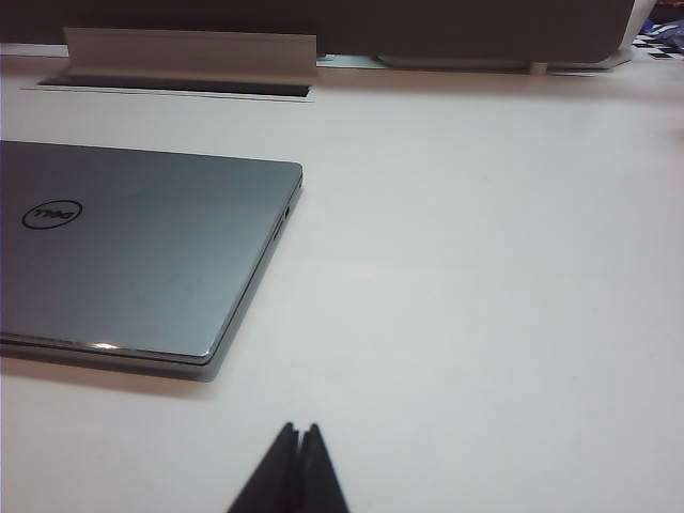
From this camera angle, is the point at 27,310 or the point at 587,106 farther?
the point at 587,106

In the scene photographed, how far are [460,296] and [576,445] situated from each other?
11.4cm

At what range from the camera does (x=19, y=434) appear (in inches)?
9.26

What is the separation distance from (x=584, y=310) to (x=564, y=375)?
0.204 ft

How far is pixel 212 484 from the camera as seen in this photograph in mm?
218

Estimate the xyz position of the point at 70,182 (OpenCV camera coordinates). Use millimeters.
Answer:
(-226, -59, 397)

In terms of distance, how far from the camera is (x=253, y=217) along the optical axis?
0.360m

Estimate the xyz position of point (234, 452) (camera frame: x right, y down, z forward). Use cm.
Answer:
(-5.4, 9.3, 23.0)

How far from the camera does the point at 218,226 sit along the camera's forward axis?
350 millimetres

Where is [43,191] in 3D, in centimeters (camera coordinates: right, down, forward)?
(-23.9, -5.0, 38.4)

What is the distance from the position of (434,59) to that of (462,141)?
0.264 m

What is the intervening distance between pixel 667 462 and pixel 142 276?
0.987ft

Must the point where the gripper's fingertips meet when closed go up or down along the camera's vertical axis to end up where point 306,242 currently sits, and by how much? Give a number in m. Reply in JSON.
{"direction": "up", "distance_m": 0.047}

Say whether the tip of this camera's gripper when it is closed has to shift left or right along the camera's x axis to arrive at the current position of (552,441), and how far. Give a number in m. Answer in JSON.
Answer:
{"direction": "right", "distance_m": 0.108}

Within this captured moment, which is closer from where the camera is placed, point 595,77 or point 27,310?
point 27,310

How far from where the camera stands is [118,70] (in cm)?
71.7

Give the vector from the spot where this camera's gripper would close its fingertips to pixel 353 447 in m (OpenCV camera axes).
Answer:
(0.011, 0.055, 0.138)

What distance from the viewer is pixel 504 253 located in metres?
0.362

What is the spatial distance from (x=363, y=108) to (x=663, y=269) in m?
0.385

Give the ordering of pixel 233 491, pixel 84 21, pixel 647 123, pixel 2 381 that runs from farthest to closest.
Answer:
1. pixel 84 21
2. pixel 647 123
3. pixel 2 381
4. pixel 233 491

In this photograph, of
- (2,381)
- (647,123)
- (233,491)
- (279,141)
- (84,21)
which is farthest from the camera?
(84,21)

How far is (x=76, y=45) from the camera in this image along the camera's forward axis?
705mm

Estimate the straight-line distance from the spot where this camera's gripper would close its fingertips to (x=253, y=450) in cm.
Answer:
15.1

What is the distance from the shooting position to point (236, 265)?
1.030 ft

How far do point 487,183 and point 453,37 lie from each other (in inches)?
13.80

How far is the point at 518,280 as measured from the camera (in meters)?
0.338

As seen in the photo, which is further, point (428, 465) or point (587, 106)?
point (587, 106)
